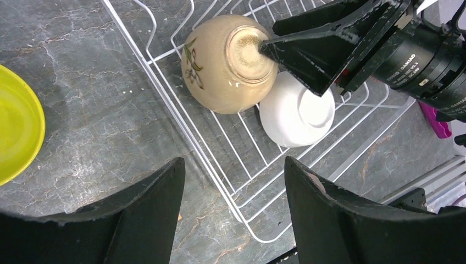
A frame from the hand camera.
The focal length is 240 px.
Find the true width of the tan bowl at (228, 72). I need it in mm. It's about 86 mm across.
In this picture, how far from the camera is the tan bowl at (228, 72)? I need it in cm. 23.2 cm from the camera.
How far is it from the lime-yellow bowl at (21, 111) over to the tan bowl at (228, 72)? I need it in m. Estimated: 0.206 m.
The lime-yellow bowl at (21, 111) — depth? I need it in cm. Maybe 23.0 cm.
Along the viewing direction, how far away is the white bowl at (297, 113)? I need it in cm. Roughly 28.9 cm.
